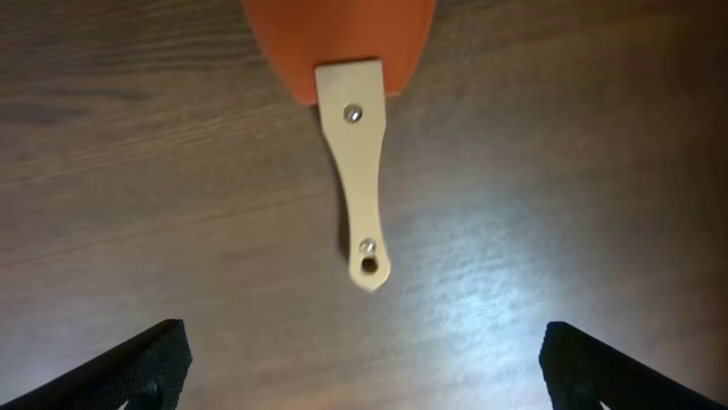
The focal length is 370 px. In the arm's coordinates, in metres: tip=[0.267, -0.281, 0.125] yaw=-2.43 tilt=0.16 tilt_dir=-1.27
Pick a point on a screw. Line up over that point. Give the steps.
Screw: at (353, 109)
Going straight down, the gripper lands at: (348, 207)
Gap right in the image ≈ 0.002 m
Gap up in the image ≈ 0.053 m
Image right, in the arm's axes = (cos(yaw), sin(yaw)) = (cos(-2.43), sin(-2.43)) = (-0.757, -0.653)
Image up, in the arm's axes = (-sin(yaw), cos(yaw)) = (0.653, -0.757)
Move = gap right × image right + gap up × image up = 0.002 × (-0.757, -0.653) + 0.053 × (0.653, -0.757) = (0.033, -0.041) m
Target = tip + move = (0.267, -0.281) + (0.033, -0.041) = (0.300, -0.322) m
Length of the move = √(0.033² + (-0.041)²) = 0.053 m
Lined up to begin with (within 0.02 m)? 0.053 ≥ 0.02, so no
